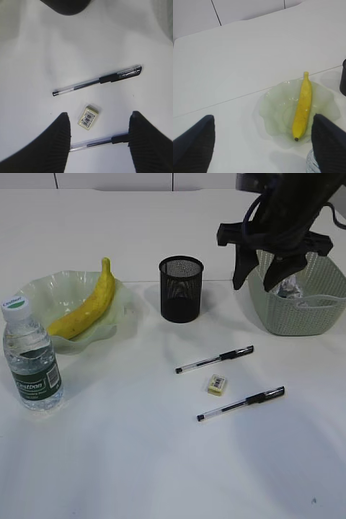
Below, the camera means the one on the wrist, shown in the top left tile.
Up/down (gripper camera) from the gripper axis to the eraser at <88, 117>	down
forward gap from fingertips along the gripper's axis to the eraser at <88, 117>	13.3 centimetres
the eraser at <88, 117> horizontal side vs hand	left
